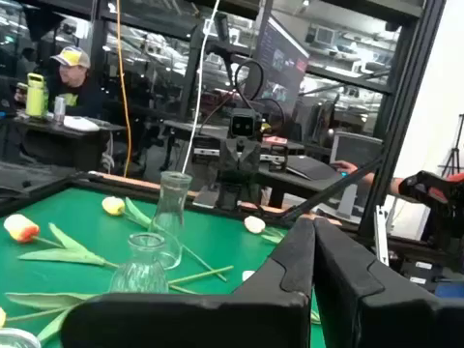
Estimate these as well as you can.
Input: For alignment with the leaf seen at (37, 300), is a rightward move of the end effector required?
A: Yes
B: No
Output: B
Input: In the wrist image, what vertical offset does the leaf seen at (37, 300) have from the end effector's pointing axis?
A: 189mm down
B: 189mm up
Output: A
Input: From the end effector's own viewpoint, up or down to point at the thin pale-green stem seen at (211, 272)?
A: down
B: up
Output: A
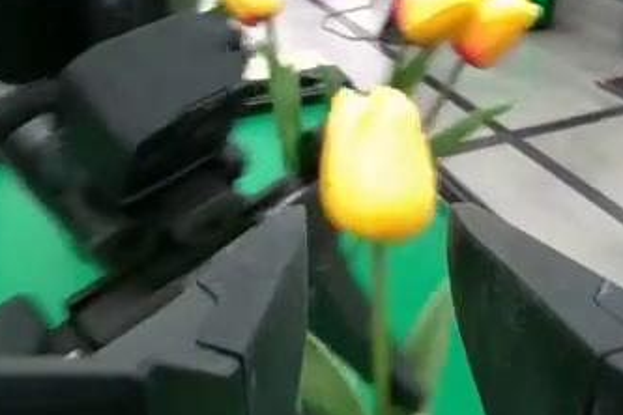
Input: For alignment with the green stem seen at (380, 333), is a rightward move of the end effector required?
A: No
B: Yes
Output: B
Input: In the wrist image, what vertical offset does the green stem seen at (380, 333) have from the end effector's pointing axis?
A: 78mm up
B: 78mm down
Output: B
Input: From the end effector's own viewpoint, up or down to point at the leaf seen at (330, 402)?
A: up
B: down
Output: B
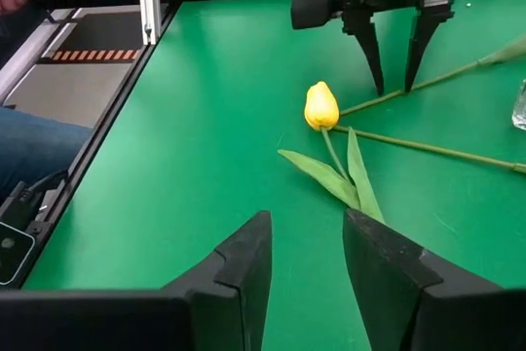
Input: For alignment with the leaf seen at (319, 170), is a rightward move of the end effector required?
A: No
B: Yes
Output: B
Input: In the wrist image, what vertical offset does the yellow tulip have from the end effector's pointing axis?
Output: 12mm up
